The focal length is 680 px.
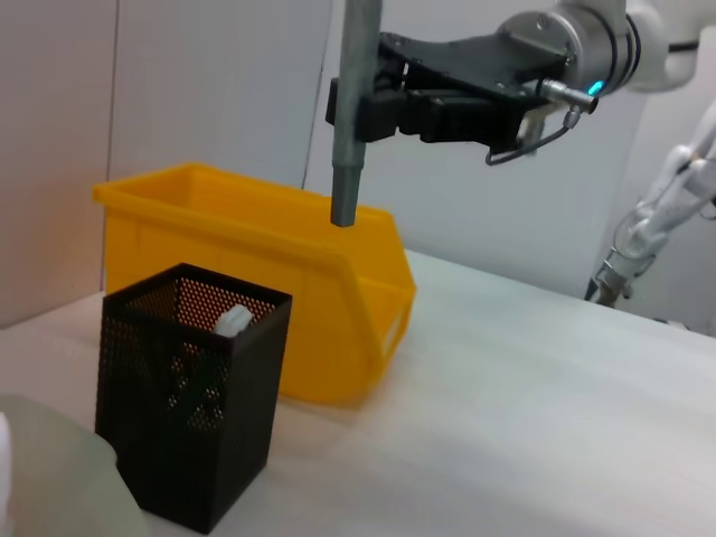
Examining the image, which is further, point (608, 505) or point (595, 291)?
point (595, 291)

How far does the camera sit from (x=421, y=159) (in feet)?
2.930

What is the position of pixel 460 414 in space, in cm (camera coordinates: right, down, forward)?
(8.2, 10.7, 51.2)

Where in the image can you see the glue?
[355, 134]

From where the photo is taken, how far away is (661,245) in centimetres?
187.5

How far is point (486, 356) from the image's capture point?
619 mm

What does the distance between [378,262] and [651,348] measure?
1.099 ft

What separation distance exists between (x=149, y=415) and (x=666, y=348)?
0.574m

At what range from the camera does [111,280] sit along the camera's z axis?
49.0 cm

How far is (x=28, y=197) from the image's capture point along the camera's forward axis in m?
0.492

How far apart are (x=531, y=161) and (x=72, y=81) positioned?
0.552 m

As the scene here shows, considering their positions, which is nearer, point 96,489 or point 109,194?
point 96,489

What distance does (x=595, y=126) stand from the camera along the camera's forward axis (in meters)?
0.818

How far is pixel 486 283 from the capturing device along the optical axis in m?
0.812

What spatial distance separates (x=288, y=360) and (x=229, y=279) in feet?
0.360

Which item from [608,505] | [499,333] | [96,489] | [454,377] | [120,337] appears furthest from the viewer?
[499,333]

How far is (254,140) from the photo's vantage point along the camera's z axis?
0.786 metres

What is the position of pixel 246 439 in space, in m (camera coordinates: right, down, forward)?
(-0.055, 0.089, 0.362)
